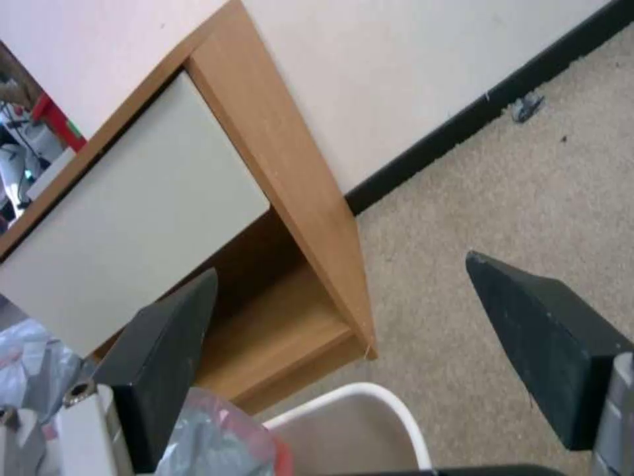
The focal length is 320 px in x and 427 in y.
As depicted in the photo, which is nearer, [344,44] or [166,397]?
[166,397]

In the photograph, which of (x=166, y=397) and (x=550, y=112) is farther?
(x=550, y=112)

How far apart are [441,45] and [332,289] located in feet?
1.459

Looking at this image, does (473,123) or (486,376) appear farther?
(473,123)

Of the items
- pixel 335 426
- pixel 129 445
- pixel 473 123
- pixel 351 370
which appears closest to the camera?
pixel 129 445

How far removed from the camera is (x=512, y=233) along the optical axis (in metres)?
0.556

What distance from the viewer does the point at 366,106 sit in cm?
69.4

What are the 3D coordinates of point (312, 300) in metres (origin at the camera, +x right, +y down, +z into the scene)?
(-0.010, 0.091, 0.631)

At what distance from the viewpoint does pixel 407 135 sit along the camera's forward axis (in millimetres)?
729

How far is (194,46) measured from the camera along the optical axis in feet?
1.126

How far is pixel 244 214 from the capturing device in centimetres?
41.0

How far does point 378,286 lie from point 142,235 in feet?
1.434

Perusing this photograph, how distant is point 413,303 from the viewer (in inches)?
23.32

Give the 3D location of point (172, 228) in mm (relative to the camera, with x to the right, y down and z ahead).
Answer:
(-186, -10, 410)

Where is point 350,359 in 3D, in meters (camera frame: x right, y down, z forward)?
(0.060, 0.168, 0.591)

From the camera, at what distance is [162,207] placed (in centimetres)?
39.6

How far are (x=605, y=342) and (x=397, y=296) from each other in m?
0.556

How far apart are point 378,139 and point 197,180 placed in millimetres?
461

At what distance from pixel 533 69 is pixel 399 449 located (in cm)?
72.5

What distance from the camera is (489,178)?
2.140ft

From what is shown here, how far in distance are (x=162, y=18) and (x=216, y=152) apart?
373 mm

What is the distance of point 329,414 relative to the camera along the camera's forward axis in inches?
8.56

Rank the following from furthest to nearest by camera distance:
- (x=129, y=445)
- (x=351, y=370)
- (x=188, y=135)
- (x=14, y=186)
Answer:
(x=14, y=186) → (x=351, y=370) → (x=188, y=135) → (x=129, y=445)
